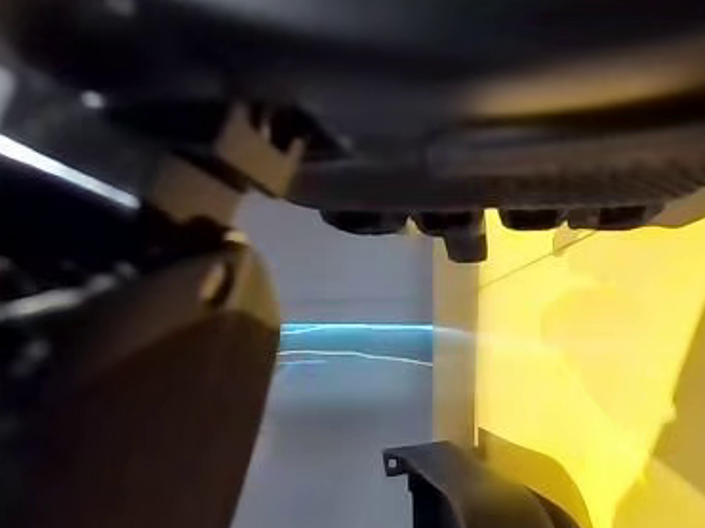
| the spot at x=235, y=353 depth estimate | 0.064 m |
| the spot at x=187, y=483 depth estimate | 0.063 m |
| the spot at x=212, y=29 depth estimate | 0.051 m |
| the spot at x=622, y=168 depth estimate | 0.061 m |
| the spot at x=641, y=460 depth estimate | 0.146 m |
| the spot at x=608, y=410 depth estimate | 0.168 m |
